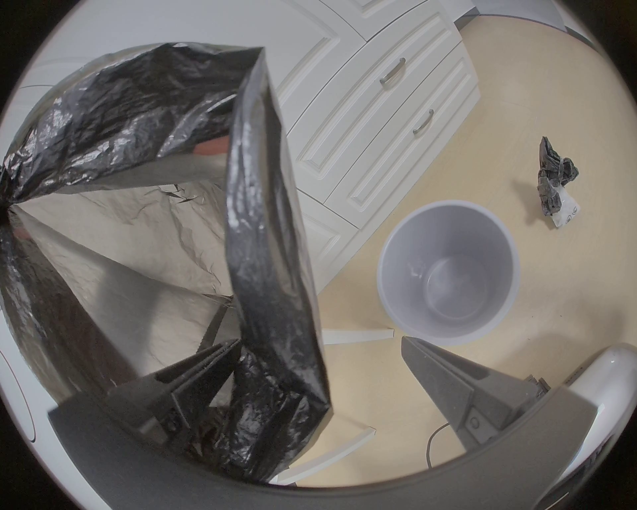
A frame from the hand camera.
Query: Find the real distance, not the image one, between the spot at x=428, y=225 and the spot at x=306, y=156. Answer in metres. Answer in a sentence.
Result: The vector from the spot at x=428, y=225 to the spot at x=306, y=156 has a length of 0.307m.
Query: Find the real distance, not the image one, between the spot at x=434, y=134 and the spot at x=475, y=282. Answer in metres. Answer in a sentence.
Result: The vector from the spot at x=434, y=134 to the spot at x=475, y=282 has a length of 0.477m.
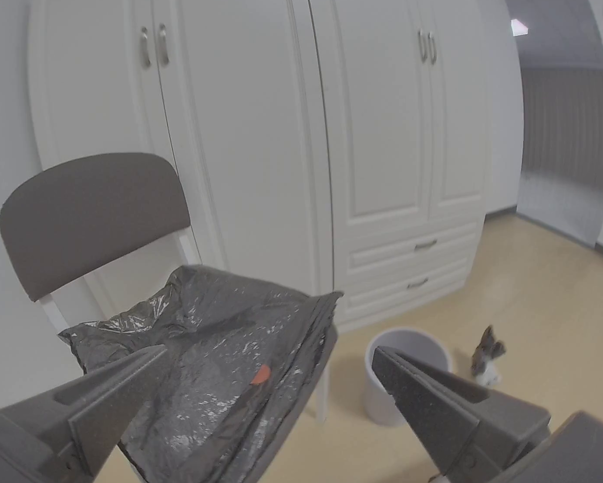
Query: Find the real distance, not the image one, between the spot at x=104, y=81 and the spot at x=332, y=426. Answer in metres. Answer in a sentence.
Result: The vector from the spot at x=104, y=81 to the spot at x=332, y=426 has a length of 1.131m.
Query: Find the real distance, not the image one, between the spot at x=274, y=166 and the spot at x=386, y=404. Answer in metres. Answer in a sentence.
Result: The vector from the spot at x=274, y=166 to the spot at x=386, y=404 has a length of 0.675m.
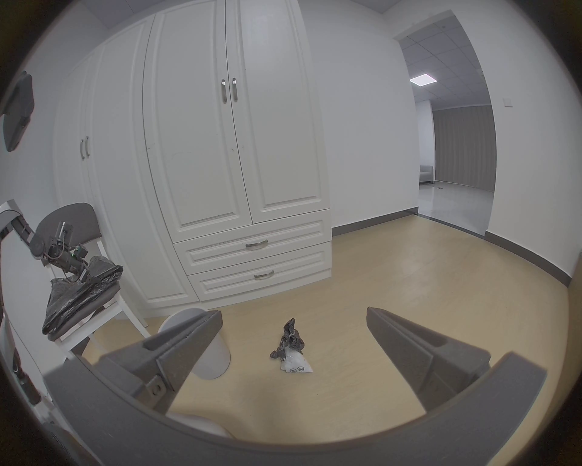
Query: Find the real distance, not the image one, between the spot at x=326, y=307 and the spot at x=292, y=361. Answer in metres. Answer in a sentence.
Result: The vector from the spot at x=326, y=307 to the spot at x=292, y=361 has a length of 0.340m.
Query: Find the real distance, not the image one, between the spot at x=270, y=373 and the spot at x=209, y=114. Answer in metres. Answer in a sentence.
Result: The vector from the spot at x=270, y=373 to the spot at x=209, y=114 has a length of 1.047m.
